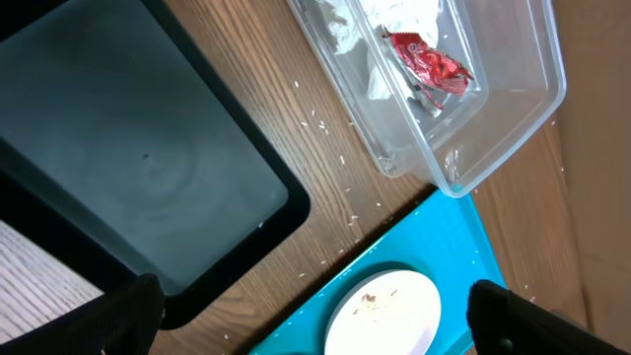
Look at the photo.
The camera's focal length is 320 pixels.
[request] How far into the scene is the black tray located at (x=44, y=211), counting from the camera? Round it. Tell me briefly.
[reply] Roughly 0.26 m.
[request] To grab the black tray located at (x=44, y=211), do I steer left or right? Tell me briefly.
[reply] Left for the black tray located at (x=44, y=211).
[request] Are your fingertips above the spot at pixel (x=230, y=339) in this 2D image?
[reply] Yes.
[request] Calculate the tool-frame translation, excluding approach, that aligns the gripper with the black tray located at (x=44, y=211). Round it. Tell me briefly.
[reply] Go 0.22 m left and 0.07 m down.
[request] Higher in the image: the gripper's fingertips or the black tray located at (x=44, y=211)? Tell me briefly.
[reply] The black tray located at (x=44, y=211) is higher in the image.
